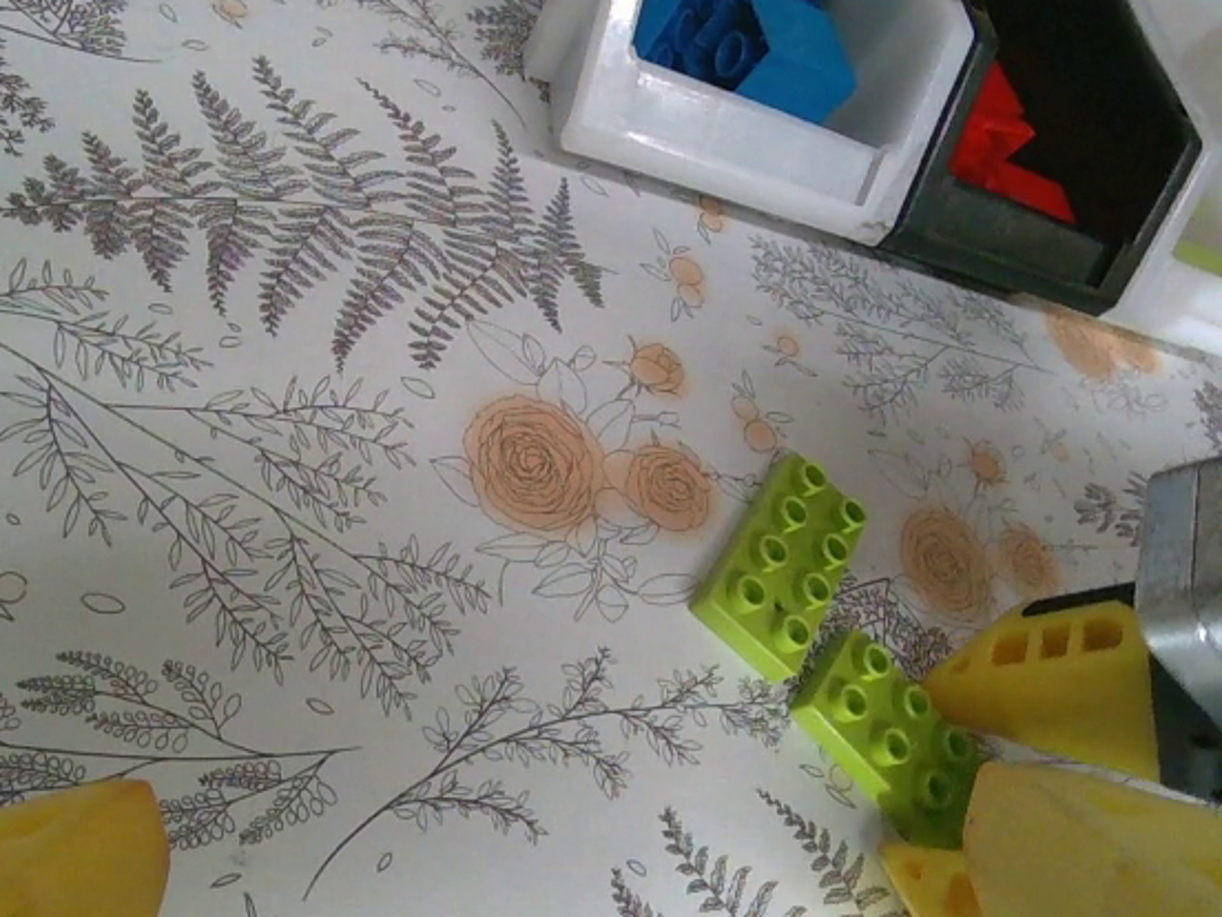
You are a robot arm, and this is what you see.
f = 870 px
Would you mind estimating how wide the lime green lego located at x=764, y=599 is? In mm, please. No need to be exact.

31 millimeters

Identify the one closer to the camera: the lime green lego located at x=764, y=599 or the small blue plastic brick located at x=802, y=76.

the lime green lego

